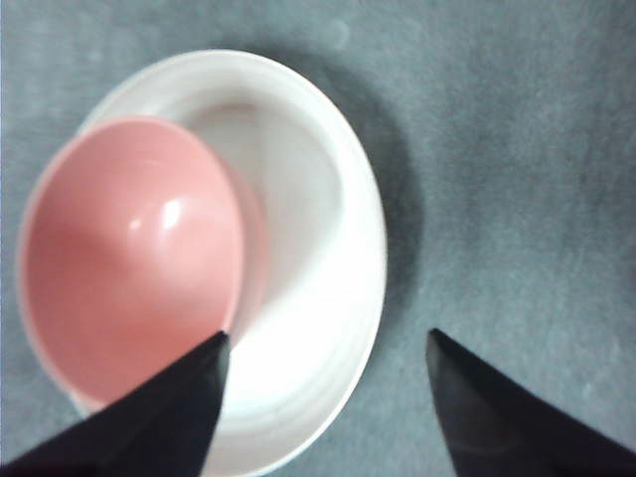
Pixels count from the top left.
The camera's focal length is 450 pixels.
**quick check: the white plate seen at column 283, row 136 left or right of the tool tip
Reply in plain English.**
To center on the white plate seen at column 283, row 136, the arm must translate left.

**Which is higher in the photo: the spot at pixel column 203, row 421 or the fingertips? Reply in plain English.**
In the photo, the fingertips appear higher than the spot at pixel column 203, row 421.

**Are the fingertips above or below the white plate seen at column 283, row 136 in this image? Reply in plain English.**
In the image, the fingertips are below the white plate seen at column 283, row 136.

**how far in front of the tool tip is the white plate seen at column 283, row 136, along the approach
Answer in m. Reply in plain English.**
The forward distance from the fingertips along the approach axis to the white plate seen at column 283, row 136 is 0.117 meters.

